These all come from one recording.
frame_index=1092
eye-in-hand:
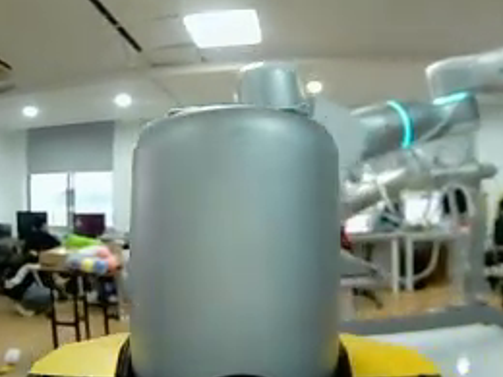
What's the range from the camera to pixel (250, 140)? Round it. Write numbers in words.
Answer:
Eight centimetres.
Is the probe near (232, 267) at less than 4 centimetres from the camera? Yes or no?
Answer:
No.
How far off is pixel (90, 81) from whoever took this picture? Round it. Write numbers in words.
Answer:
Four hundred nineteen centimetres.
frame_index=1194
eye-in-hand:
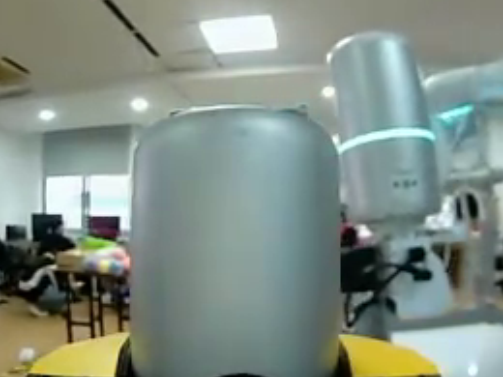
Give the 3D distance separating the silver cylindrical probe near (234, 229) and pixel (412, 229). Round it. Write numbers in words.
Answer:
Thirty-two centimetres.
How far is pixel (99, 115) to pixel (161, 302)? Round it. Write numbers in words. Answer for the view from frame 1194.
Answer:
Five hundred forty-seven centimetres.
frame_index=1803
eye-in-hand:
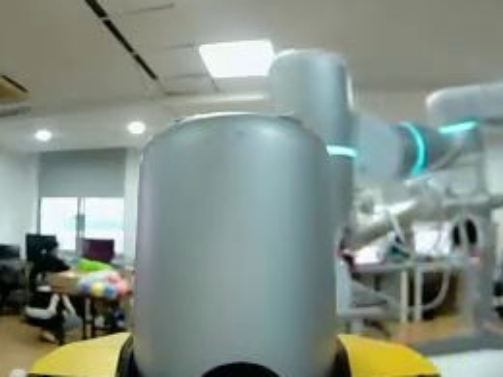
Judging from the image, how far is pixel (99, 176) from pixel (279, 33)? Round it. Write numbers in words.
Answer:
Three hundred forty-two centimetres.
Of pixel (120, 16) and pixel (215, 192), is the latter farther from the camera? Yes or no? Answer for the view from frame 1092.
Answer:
No.
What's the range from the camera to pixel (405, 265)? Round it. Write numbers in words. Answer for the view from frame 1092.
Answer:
Four hundred forty-four centimetres.
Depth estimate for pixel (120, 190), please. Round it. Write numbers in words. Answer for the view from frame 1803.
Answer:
Five hundred thirty centimetres.
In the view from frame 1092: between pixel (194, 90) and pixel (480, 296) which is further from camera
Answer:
Pixel (194, 90).
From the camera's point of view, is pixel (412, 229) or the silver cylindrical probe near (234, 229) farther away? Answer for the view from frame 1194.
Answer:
Pixel (412, 229).
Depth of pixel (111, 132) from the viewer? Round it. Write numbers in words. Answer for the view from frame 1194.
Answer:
Five hundred forty centimetres.
